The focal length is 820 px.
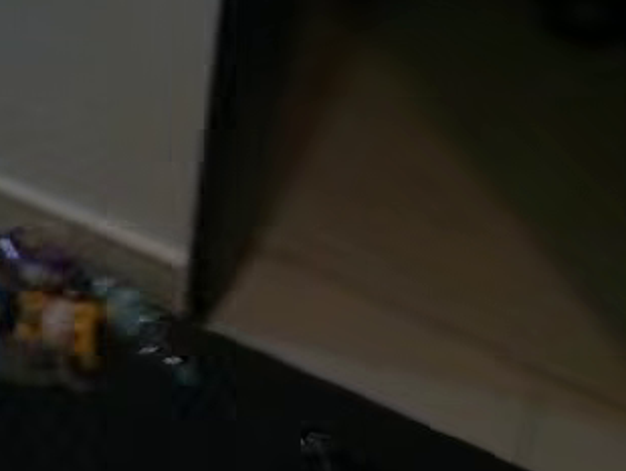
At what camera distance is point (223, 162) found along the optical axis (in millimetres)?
566

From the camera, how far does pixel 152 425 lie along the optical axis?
58.4cm

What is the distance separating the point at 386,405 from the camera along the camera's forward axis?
0.654 meters

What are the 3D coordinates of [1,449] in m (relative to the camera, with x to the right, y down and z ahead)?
(-0.215, 0.147, 0.541)

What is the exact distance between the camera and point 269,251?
0.751 metres

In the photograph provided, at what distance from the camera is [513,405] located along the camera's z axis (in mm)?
696

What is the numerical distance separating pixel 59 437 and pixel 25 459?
0.094ft

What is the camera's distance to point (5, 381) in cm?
57.9

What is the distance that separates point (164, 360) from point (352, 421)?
0.501 feet

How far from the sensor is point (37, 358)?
23.18 inches

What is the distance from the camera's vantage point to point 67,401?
0.581 metres

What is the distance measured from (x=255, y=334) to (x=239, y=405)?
0.077 m

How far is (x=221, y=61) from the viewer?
518 mm

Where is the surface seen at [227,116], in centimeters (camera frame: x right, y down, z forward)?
(-5.7, -7.8, 54.3)

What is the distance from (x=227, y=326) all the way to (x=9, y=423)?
194mm

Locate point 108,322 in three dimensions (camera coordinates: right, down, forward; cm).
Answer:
(-15.8, 6.6, 62.1)
